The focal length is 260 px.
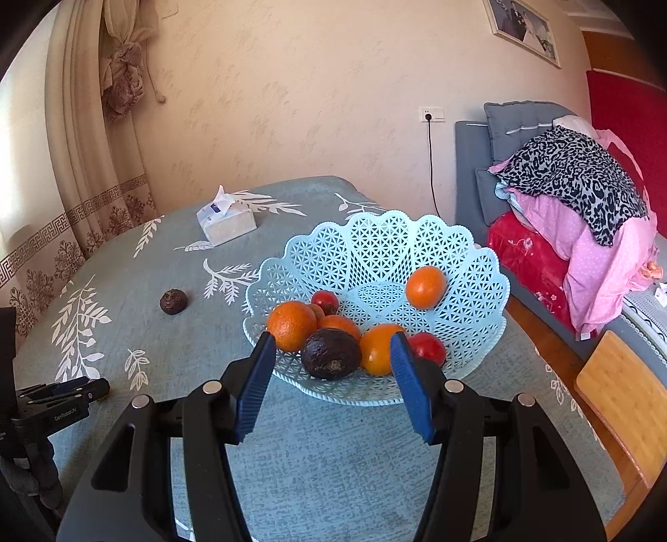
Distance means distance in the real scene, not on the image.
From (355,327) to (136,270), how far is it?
0.450m

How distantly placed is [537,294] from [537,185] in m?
0.533

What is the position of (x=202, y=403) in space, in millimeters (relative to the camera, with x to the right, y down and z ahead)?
(-40, 40, 65)

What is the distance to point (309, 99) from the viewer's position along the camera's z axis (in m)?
1.008

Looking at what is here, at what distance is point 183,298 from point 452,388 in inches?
12.46

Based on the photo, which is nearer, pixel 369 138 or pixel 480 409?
pixel 480 409

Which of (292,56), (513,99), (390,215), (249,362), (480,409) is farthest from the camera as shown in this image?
(513,99)

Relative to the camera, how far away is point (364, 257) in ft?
0.941

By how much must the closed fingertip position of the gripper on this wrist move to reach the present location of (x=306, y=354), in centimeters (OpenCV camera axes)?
(-1.7, 1.5, 3.0)

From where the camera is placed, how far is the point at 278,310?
0.187 meters

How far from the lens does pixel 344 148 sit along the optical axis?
117.1cm

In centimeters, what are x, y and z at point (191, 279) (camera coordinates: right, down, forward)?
(-20.7, 0.9, 34.5)

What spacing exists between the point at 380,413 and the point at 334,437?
36 millimetres

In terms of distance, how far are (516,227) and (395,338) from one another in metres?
1.361

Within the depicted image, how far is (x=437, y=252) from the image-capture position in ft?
0.815

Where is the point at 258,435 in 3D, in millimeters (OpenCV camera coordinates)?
(-51, 115, 152)

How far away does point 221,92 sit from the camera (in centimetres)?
88.5

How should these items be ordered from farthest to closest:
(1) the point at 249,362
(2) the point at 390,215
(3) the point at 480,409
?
1. (2) the point at 390,215
2. (1) the point at 249,362
3. (3) the point at 480,409

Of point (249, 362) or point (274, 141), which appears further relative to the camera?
point (274, 141)

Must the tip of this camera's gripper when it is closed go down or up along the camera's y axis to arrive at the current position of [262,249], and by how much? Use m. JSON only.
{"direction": "up", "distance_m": 0.074}

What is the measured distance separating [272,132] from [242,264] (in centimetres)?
95.7

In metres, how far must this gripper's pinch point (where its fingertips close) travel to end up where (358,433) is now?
0.074

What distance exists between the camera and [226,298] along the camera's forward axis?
0.970 ft

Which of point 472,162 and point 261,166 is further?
point 472,162

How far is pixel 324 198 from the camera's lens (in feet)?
1.754

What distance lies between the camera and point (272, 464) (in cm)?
13.1

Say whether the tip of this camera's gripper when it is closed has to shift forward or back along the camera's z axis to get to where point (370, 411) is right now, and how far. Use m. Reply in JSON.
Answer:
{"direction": "forward", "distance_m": 0.031}
